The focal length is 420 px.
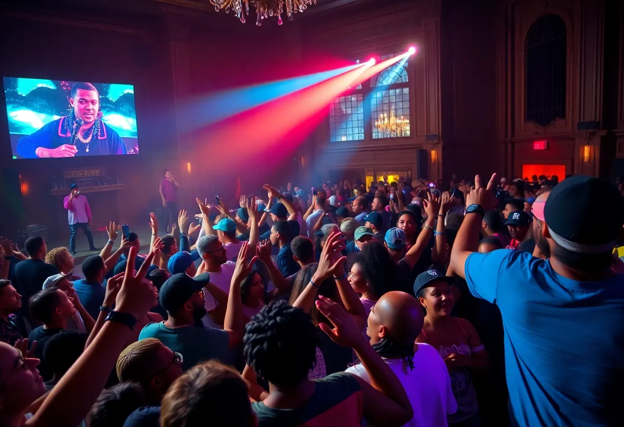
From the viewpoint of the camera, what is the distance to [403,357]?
179cm

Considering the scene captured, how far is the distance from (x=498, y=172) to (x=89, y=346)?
1644cm

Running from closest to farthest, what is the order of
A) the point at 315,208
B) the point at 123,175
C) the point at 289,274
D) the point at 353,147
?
the point at 289,274 → the point at 315,208 → the point at 123,175 → the point at 353,147

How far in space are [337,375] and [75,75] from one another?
15020 mm

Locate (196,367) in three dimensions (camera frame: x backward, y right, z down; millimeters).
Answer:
(-1271, -344, 460)

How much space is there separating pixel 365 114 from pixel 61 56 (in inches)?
431

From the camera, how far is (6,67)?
1225cm

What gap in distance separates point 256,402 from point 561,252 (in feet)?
3.86

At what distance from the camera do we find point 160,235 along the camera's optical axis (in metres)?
12.6

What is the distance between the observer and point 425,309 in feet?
8.58

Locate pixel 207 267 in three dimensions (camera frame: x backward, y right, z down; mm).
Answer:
(-3592, -884, 456)

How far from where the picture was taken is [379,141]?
17035 mm

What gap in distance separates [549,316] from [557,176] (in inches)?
534

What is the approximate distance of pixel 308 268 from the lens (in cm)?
286

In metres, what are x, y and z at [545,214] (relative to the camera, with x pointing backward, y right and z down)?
(-1.47, 0.81, 0.00)

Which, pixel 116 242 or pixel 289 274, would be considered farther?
pixel 116 242

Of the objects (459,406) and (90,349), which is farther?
(459,406)

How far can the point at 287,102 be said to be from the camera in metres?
18.4

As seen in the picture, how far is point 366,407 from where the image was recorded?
153 cm

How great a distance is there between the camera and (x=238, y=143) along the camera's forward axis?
57.4ft

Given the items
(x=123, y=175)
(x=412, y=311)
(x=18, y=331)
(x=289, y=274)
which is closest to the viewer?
(x=412, y=311)

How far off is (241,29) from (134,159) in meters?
6.85

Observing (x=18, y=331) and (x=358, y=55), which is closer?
(x=18, y=331)
